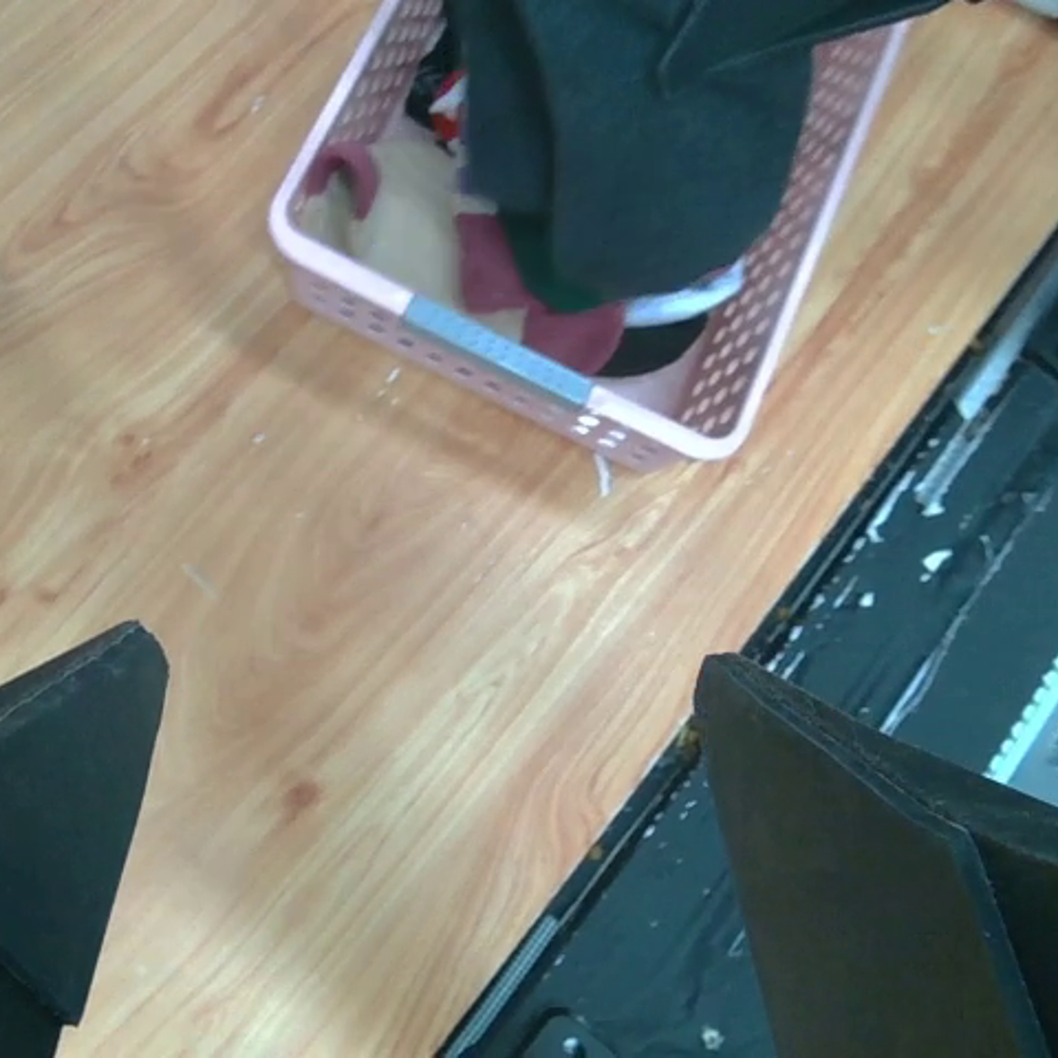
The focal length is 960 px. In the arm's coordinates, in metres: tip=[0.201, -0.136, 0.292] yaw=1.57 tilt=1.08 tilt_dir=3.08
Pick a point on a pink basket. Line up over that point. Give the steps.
Pink basket: pixel (631, 428)
Spot straight below the gripper: (348, 704)
Error right in the picture ≈ 0.104 m
Error up in the picture ≈ 0.107 m
Picture right, in the arm's axes = (cos(yaw), sin(yaw)) = (cos(1.57), sin(1.57)) = (0.001, 1.000)
Picture up, in the arm's axes = (-sin(yaw), cos(yaw)) = (-1.000, 0.001)
Move = error right × picture right + error up × picture up = 0.104 × (0.001, 1.000) + 0.107 × (-1.000, 0.001) = (-0.107, 0.104) m
New position = tip + move = (0.201, -0.136) + (-0.107, 0.104) = (0.094, -0.032) m
Length of the move = √((-0.107)² + 0.104²) = 0.149 m
Lined up already (within 0.02 m)? 0.149 ≥ 0.02, so no
